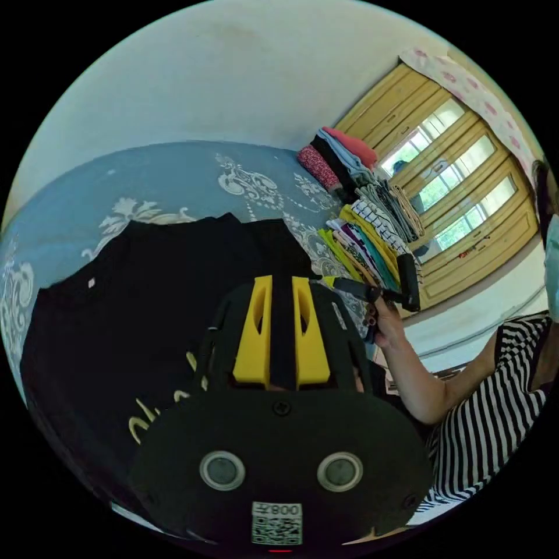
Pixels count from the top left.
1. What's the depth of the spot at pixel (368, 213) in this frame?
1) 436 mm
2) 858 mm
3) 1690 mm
1
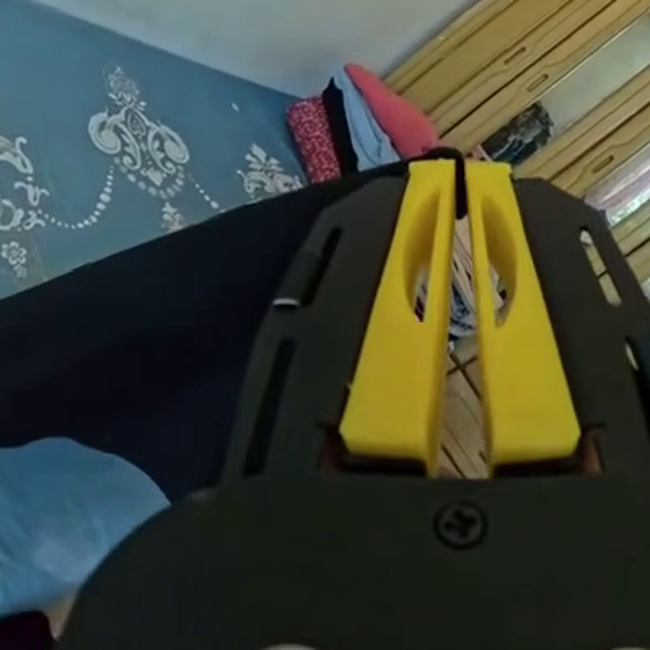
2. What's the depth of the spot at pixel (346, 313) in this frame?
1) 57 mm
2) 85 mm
2
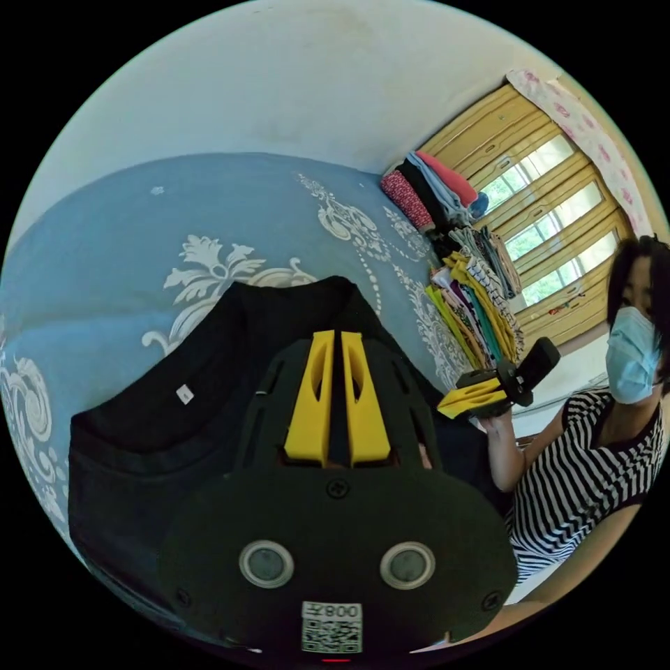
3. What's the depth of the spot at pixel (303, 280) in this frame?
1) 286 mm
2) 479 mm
1
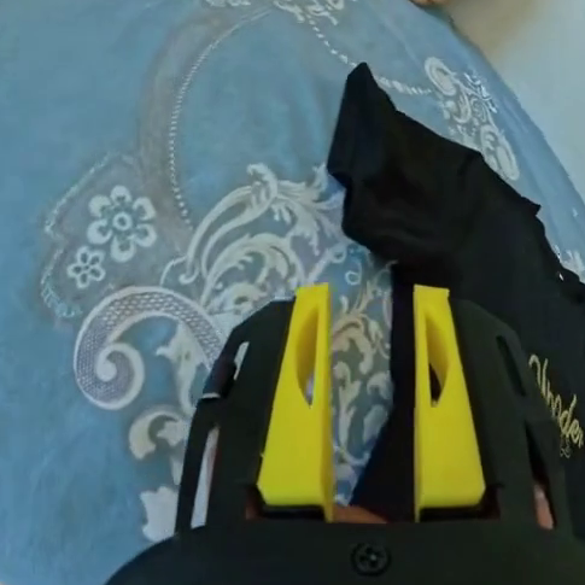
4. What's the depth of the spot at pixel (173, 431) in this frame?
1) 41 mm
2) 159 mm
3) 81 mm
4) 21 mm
2
